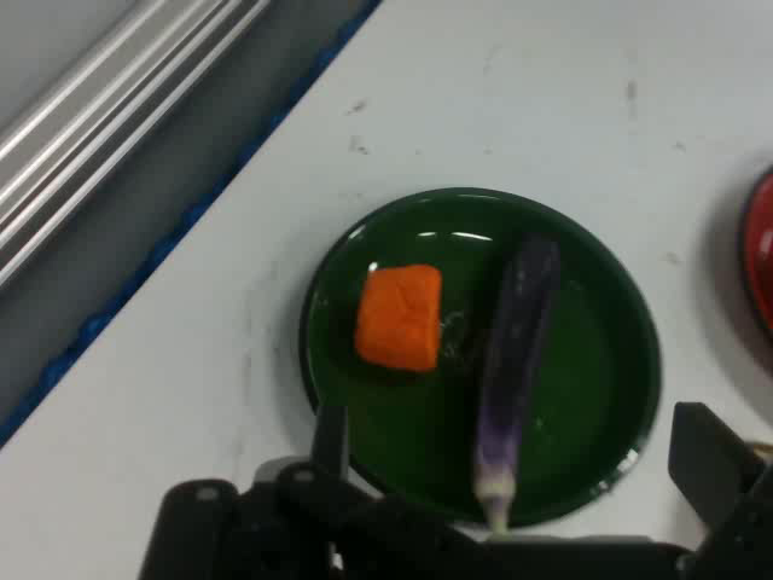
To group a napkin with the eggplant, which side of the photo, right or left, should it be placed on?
Right

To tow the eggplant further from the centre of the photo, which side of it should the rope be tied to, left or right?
Right

